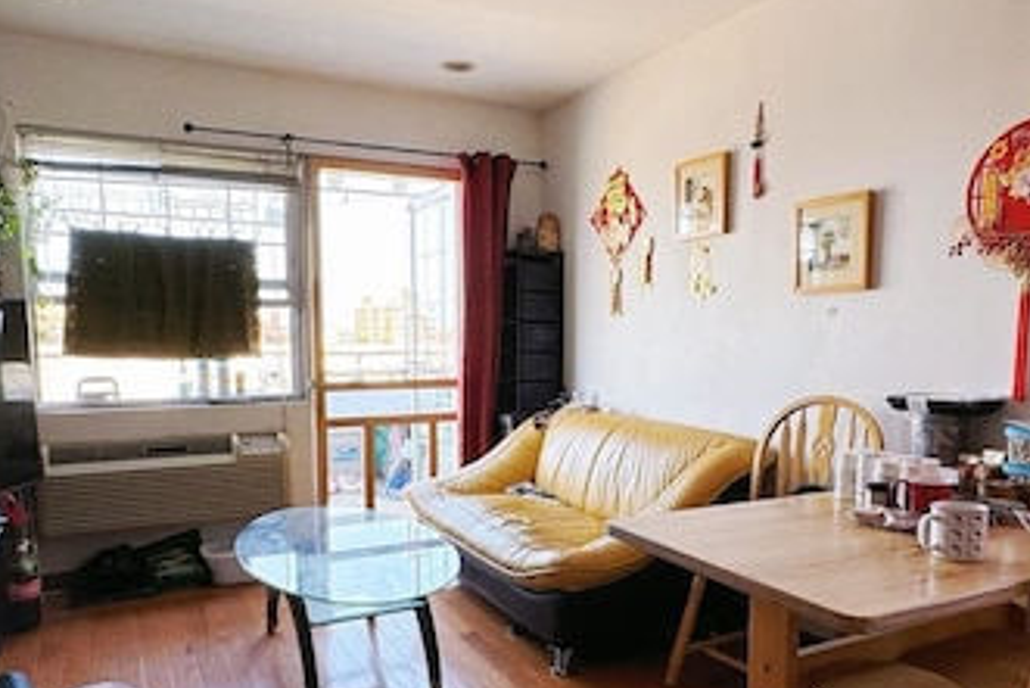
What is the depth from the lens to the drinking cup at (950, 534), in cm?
163.6
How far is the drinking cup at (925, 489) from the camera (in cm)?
187.1
